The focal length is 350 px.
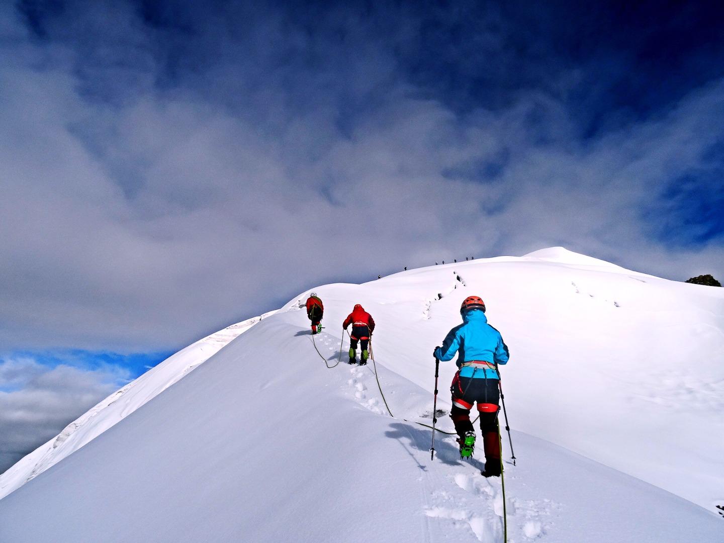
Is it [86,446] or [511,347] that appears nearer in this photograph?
[86,446]

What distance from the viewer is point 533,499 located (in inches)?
161

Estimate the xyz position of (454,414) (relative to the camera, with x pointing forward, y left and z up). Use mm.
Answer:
(5004, -1306, -2025)

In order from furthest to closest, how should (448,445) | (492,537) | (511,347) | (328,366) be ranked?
(511,347) → (328,366) → (448,445) → (492,537)

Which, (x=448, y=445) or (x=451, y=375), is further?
(x=451, y=375)

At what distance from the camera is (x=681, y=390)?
606 inches

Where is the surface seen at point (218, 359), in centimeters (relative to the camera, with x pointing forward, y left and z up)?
(1596, 648, -396)

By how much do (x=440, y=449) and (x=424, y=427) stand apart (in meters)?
0.89

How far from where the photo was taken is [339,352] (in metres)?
12.2

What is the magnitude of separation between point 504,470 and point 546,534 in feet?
4.90

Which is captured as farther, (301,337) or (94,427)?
(94,427)

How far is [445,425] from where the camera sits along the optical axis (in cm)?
657

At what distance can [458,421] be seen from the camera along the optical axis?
4.95 meters

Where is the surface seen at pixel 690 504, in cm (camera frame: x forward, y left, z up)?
(448, -417, -295)

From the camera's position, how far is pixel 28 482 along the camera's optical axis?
415 inches

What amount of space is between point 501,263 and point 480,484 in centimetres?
2991

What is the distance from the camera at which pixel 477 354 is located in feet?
17.0

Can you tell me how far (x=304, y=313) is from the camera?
2077 cm

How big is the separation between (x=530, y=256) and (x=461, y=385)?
4946cm

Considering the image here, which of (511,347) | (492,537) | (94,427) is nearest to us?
(492,537)

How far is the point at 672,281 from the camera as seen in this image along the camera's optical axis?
2827 cm

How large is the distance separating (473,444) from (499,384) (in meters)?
0.96

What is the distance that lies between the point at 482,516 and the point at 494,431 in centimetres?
119
